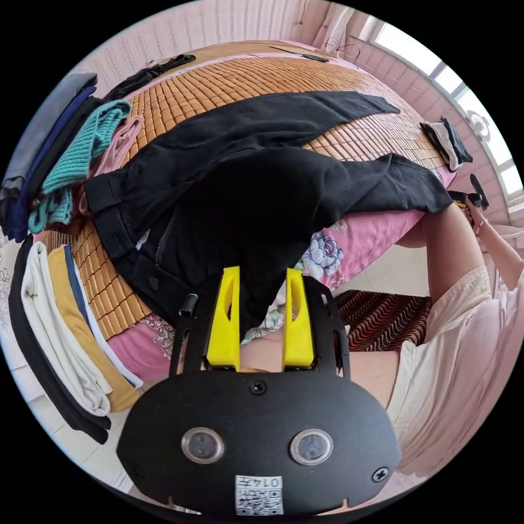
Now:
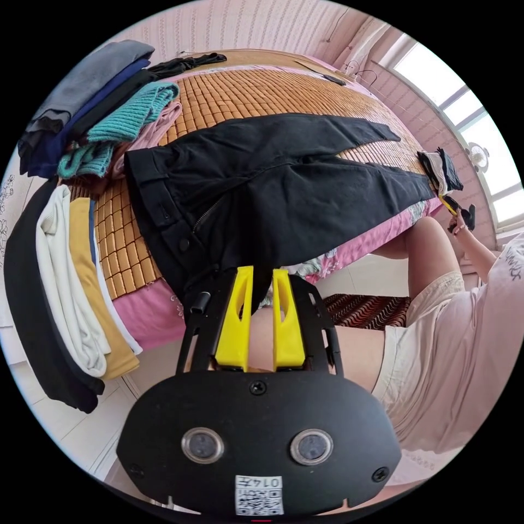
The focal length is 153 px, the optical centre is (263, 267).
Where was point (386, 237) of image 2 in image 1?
[402, 231]
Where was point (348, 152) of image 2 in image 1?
[341, 128]
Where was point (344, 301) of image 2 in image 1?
[358, 300]
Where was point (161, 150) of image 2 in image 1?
[119, 172]
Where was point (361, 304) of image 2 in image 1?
[376, 305]
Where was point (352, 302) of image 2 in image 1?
[367, 301]
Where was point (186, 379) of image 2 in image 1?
on the gripper
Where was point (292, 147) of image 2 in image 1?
[263, 131]
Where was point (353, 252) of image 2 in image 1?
[361, 256]
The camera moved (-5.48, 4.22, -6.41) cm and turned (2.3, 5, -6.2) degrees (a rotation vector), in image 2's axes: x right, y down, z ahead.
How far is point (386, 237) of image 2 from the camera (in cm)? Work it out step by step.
In image 1: (402, 231)
Lens distortion: too large to triangulate
Depth by eye ≈ 34.8 cm
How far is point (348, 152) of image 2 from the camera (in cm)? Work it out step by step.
In image 1: (341, 128)
Lens distortion: too large to triangulate
Depth by eye ≈ 32.3 cm
